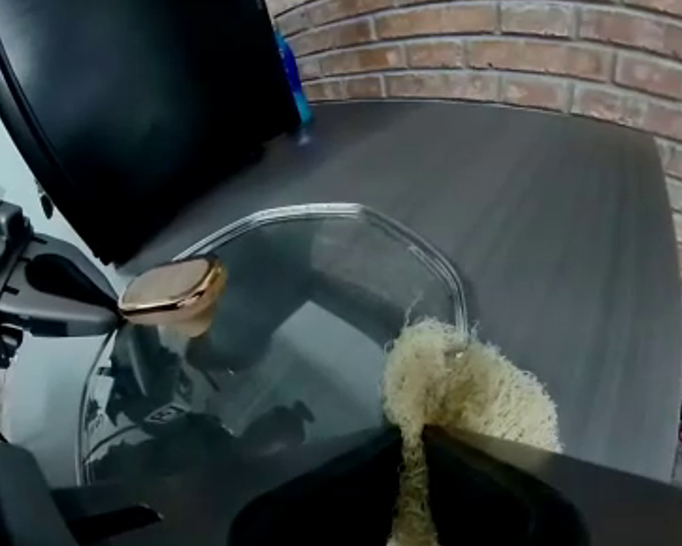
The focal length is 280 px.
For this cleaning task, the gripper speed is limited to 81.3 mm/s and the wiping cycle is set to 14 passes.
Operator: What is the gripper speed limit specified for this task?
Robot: 81.3 mm/s
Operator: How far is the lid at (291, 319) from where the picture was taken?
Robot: 7.8 inches.
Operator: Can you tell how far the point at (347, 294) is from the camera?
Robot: 7.7 inches.
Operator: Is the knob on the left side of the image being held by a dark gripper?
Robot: Yes, a dark gripper is holding the knob.
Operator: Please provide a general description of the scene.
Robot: A dark gripper on the left holds the gold-trimmed knob of a transparent glass lid, while a pale fibrous scrubber is held at the gripper in the foreground. A dark grey surface lies beneath them, with a large black object at the upper left and a brick wall in the background.
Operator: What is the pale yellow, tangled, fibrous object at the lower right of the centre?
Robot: It appears to be a fibrous scrubber, similar to a loofah.
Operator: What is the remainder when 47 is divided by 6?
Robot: The remainder is 5.
